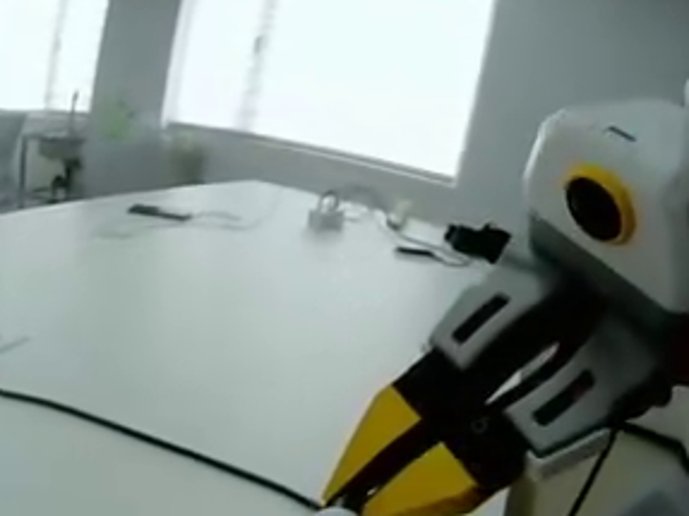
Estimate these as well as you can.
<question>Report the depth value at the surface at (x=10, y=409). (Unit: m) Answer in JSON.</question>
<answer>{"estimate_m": 0.402}</answer>
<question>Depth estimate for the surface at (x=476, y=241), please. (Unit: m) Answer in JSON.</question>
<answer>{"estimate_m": 1.644}</answer>
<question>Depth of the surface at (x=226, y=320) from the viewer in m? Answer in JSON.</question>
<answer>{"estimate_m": 0.716}</answer>
